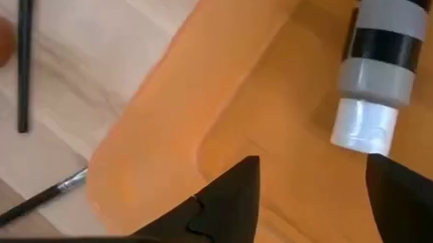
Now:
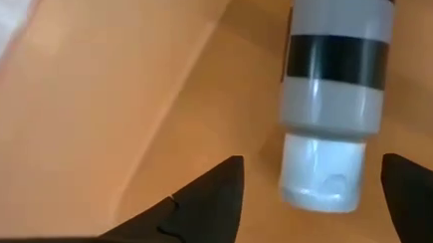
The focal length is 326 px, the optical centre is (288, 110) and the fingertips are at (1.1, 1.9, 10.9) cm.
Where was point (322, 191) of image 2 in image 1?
[366, 138]
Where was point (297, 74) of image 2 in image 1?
[352, 55]
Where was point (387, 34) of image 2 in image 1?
[422, 34]
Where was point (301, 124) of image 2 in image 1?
[354, 90]
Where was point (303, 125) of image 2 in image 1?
[355, 91]
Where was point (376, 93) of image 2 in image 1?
[410, 74]
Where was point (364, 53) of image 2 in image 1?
[404, 44]
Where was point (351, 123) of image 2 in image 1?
[390, 93]
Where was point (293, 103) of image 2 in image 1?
[349, 75]
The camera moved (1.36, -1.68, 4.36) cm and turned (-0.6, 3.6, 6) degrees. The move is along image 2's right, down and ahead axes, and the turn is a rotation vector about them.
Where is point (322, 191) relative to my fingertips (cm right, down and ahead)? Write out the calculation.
Match in image 1: (366, 138)
Lens distortion: small
Without the rotation = (366, 138) rotated by (0.6, -3.6, -6) degrees = (347, 127)
Shift in y = 127 - 191 = -64 px
Pixels from centre = 127 - 110 = 17 px
Depth = (focal length · move down - pixels from centre · move ahead) / shift = (326 · (-1.68) - 17 · 4.36) / (-64) = (-547.68 - 74.12) / (-64) = -621.8 / (-64) = 9.7 cm
Right of the camera = (x - centre x) · depth / focal length = (322 - 288) · 9.7 / 326 = 1.0 cm
Down from the camera = (y - centre y) · depth / focal length = (191 - 110) · 9.7 / 326 = 2.4 cm
Offset = (right, down, depth) - fingertips = (1.0, 2.4, 9.7) - (1.1, 1.9, 10.9) = (-0.1, 0.5, -1.2) cm
Between the fingers? yes
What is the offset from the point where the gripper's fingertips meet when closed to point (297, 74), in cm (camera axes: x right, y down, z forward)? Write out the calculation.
Match in image 1: (352, 55)
Lens distortion: small
Without the rotation = (352, 55) rotated by (0.6, -3.6, -6) degrees = (325, 47)
Shift in x = 325 - 297 = 28 px
Pixels from centre = 325 - 288 = 37 px
Depth = (focal length · move right - pixels from centre · move ahead) / shift = (326 · 1.36 - 37 · 4.36) / 28 = (443.36 - 161.32) / 28 = 282.04 / 28 = 10.1 cm
Right of the camera = (x - centre x) · depth / focal length = (297 - 288) · 10.1 / 326 = 0.3 cm
Down from the camera = (y - centre y) · depth / focal length = (74 - 110) · 10.1 / 326 = -1.1 cm
Offset = (right, down, depth) - fingertips = (0.3, -1.1, 10.1) - (1.1, 1.9, 10.9) = (-0.8, -3.0, -0.8) cm
Between the fingers? no
